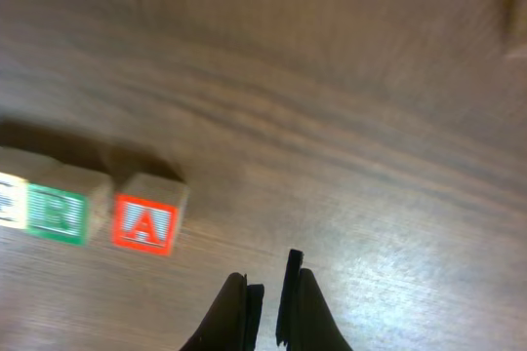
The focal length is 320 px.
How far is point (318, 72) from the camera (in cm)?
16.3
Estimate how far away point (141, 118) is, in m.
0.170
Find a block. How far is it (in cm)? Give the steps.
Pixel: (151, 199)
Opposite edges: (139, 250), (157, 176)
Size in pixels = √((157 - 139)² + (250 - 176)²) = 76 px
Actual size ≈ 4.1 cm
Depth = focal length × actual size / size in pixels = 320 × 4.1 / 76 = 17.3 cm
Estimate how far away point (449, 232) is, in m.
0.197
